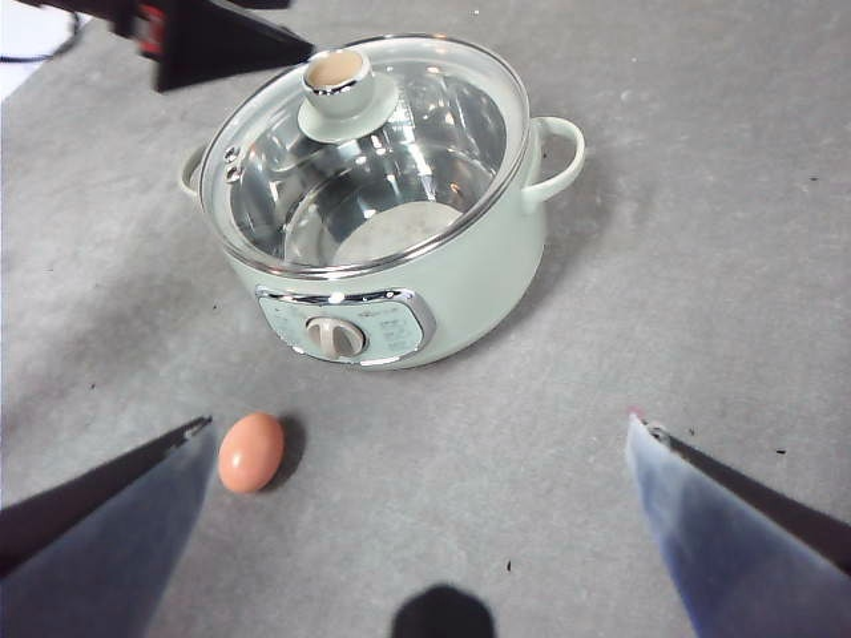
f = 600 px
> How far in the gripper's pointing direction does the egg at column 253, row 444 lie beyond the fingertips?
24.7 cm
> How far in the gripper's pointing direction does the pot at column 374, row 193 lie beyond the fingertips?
43.5 cm
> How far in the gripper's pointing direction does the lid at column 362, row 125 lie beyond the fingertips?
28.8 cm
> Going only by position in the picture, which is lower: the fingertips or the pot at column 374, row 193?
the fingertips
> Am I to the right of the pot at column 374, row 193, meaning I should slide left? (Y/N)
Y
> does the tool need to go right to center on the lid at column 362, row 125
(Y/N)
N
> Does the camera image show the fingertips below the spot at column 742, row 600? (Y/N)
N
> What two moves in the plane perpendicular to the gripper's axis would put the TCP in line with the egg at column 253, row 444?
12.8 cm to the left, 16.5 cm down
